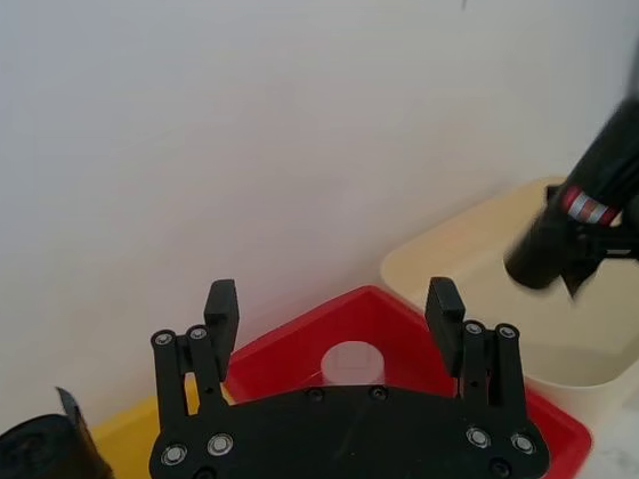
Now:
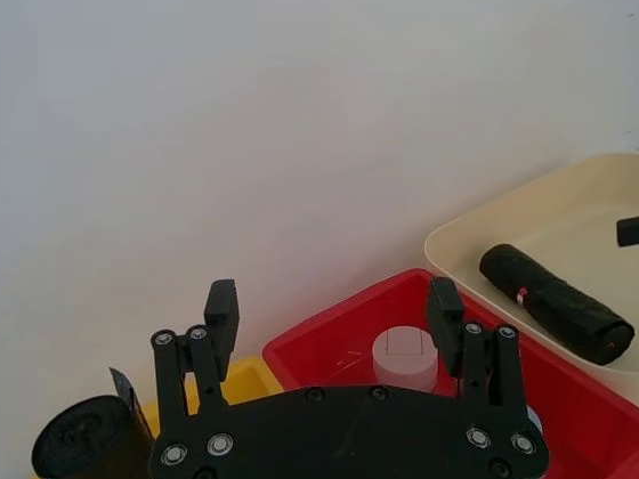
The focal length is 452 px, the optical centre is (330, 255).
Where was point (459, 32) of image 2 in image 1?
[405, 62]
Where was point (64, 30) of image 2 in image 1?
[15, 56]
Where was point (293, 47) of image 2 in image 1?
[245, 74]
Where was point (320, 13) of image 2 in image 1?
[271, 43]
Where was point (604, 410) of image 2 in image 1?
[535, 416]
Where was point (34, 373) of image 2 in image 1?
out of view
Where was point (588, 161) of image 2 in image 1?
[531, 182]
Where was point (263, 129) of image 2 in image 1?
[216, 152]
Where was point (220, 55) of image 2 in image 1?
[173, 81]
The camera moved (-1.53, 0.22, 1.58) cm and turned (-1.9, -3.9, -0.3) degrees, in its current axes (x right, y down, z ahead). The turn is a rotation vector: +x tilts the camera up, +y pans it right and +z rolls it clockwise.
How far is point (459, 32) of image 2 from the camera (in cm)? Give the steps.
Match in image 1: (405, 62)
Lens distortion: small
Corrected for the turn = (405, 62) rotated by (1.9, 3.9, 0.3) degrees = (439, 42)
Disparity in x = 439 - 459 = -20 px
Pixels from centre = 439 - 330 = 109 px
Depth = (focal length * move right - pixels from centre * move ahead) / disparity = (452 * (-1.53) - 109 * 1.58) / (-20) = (-691.56 - 172.22) / (-20) = -863.78 / (-20) = 43.2 cm
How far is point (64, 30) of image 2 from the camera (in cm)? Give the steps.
Match in image 1: (15, 56)
Lens distortion: small
Corrected for the turn = (15, 56) rotated by (1.9, 3.9, 0.3) degrees = (56, 45)
Disparity in y = 45 - 30 = 15 px
Pixels from centre = 45 - 255 = -210 px
Depth = (focal length * move down - pixels from centre * move ahead) / disparity = (452 * 0.22 - (-210) * 1.58) / 15 = (99.44 - (-331.8)) / 15 = 431.24 / 15 = 28.7 cm
